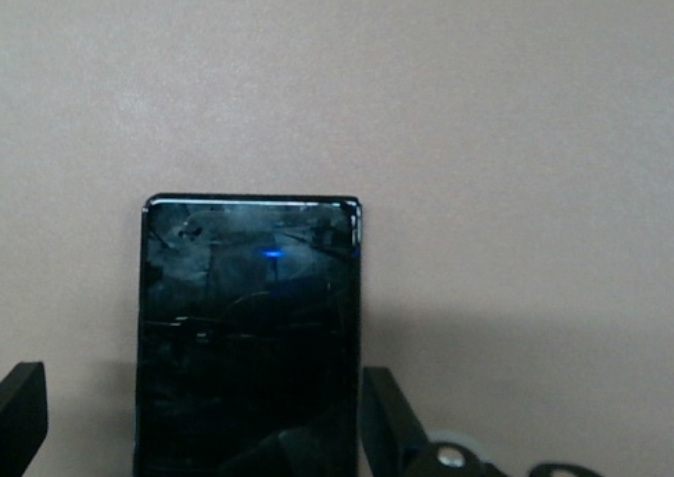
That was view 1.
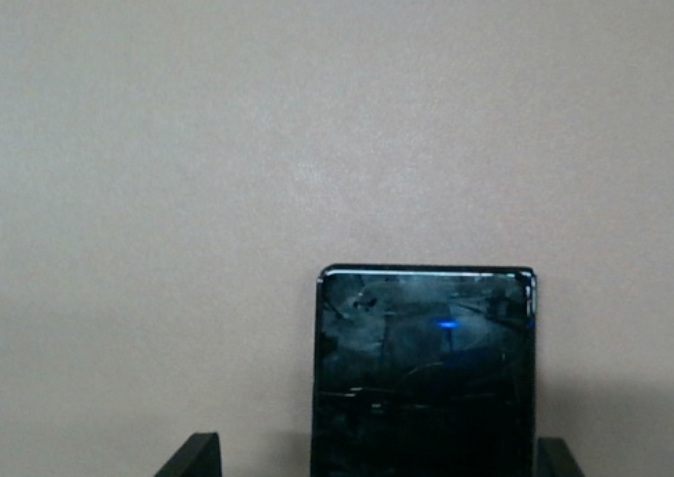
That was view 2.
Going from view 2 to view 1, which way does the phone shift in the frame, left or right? Left
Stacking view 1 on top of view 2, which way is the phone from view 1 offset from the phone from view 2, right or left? Left
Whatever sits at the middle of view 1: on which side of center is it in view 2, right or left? Right
